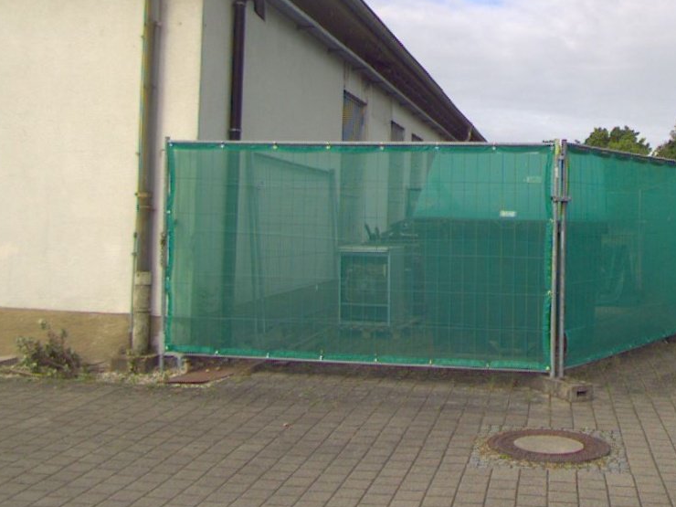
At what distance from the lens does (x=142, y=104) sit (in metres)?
8.23

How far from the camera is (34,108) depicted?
28.2 feet

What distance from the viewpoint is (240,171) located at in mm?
9492

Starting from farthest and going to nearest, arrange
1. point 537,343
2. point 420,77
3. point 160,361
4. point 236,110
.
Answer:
point 420,77, point 236,110, point 160,361, point 537,343

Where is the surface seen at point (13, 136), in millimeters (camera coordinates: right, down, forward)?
(-2920, -1037, 8650)

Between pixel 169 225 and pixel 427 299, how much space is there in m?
2.48

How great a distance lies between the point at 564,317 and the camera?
24.5 ft

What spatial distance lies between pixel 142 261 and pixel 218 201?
1000 mm

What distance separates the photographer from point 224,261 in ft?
26.6

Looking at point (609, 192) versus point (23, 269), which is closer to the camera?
point (609, 192)

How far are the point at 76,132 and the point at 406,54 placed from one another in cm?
828

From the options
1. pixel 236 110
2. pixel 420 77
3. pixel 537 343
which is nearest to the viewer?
pixel 537 343

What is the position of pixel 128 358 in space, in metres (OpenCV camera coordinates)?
(-1.77, 0.86, 8.14)

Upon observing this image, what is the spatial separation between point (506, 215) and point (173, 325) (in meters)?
3.14

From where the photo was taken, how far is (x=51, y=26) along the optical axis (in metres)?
8.52

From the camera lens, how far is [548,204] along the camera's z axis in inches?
314

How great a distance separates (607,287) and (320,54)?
591 cm

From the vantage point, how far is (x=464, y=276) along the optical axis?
7634 millimetres

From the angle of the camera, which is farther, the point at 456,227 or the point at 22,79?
the point at 22,79

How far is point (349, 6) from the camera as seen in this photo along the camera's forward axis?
12005mm

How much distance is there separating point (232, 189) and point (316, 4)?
4.35m

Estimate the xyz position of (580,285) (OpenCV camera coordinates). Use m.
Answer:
(2.18, 0.28, 7.87)

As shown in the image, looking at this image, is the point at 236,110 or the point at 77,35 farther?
the point at 236,110
